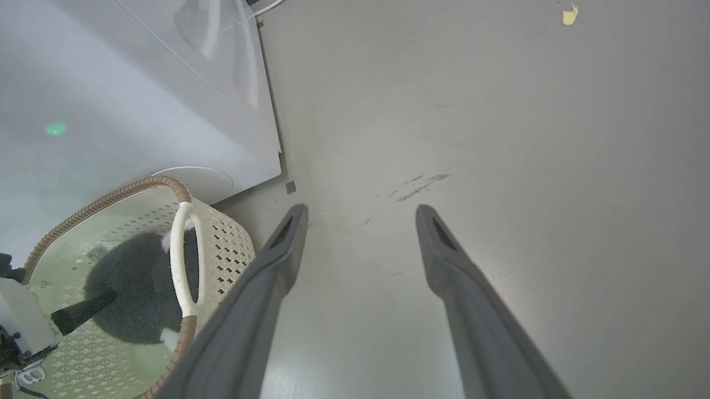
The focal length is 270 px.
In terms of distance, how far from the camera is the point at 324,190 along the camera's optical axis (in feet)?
1.371

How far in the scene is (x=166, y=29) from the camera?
0.270 meters

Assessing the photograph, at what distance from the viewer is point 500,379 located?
5.3 centimetres

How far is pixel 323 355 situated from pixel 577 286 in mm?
301

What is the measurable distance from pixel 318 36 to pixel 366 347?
1.841 feet

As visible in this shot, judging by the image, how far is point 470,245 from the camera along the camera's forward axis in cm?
32.8

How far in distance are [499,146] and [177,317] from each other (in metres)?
0.457

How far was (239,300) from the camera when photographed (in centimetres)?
7.0

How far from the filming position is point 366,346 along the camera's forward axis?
1.062 feet

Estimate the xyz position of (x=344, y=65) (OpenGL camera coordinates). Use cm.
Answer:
(-1.5, 24.0, -49.7)

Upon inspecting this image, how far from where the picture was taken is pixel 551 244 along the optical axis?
30.3cm

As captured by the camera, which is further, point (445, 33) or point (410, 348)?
point (445, 33)

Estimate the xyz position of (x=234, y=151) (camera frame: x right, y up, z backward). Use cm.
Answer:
(-14.8, 5.6, -33.7)

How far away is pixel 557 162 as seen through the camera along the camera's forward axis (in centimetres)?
33.2

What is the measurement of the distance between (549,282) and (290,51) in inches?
23.25

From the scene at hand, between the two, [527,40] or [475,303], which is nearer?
[475,303]

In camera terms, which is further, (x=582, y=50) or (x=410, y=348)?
(x=582, y=50)

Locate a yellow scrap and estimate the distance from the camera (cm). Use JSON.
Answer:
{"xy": [570, 15], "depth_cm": 39.5}
